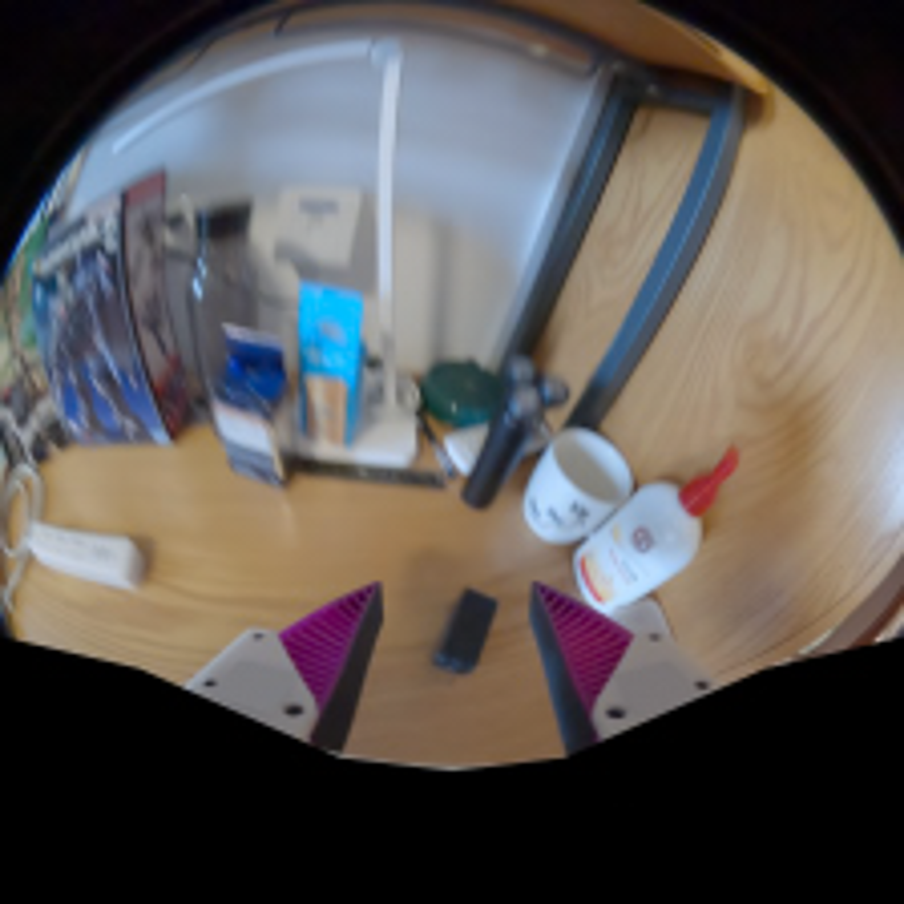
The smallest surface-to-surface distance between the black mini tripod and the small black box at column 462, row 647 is 105mm.
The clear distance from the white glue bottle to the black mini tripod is 92mm.
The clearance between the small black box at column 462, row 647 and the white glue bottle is 110mm.
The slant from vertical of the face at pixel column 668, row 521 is 9 deg.
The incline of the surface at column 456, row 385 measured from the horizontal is 2 deg.
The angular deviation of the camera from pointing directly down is 45 deg.
